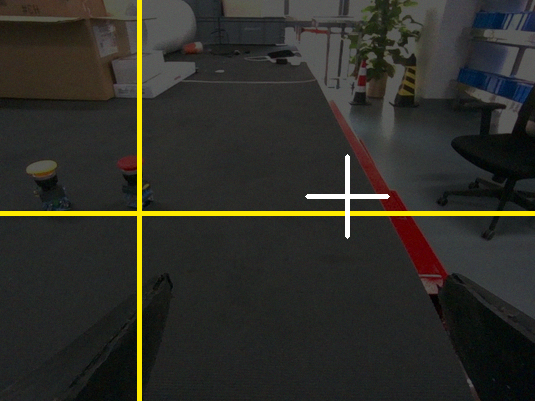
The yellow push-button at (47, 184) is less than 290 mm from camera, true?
no
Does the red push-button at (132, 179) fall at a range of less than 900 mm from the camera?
yes
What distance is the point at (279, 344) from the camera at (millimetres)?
329 mm
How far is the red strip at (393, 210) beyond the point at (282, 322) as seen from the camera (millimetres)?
206 mm
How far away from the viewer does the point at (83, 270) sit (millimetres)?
412 mm
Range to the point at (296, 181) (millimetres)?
643 mm
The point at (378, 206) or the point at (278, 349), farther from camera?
the point at (378, 206)
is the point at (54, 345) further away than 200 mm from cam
yes
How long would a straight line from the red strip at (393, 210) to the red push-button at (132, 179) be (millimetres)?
419 mm
